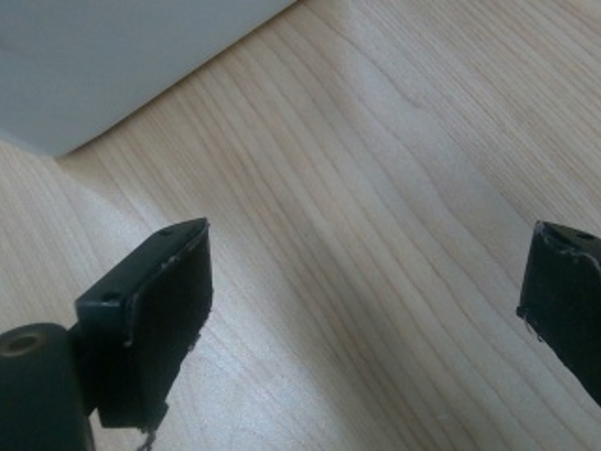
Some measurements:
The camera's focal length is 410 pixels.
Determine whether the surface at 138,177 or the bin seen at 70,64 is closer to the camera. The bin seen at 70,64.
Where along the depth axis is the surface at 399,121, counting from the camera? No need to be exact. Approximately 16cm.
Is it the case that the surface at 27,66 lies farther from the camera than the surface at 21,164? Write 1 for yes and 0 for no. 0
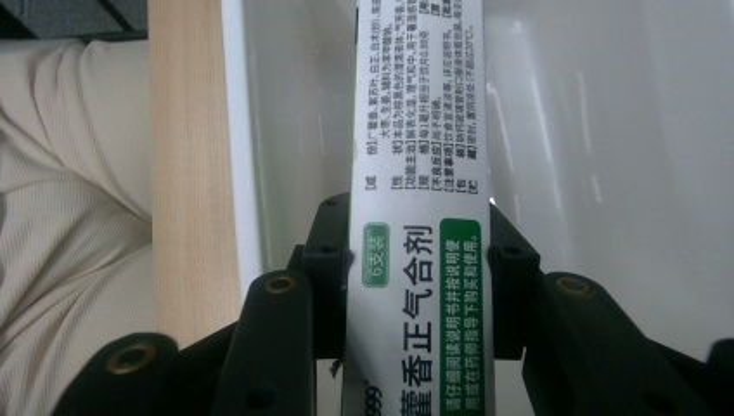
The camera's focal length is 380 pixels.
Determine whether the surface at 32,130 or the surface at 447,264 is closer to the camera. The surface at 447,264.
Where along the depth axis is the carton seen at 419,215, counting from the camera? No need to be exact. Approximately 8cm.
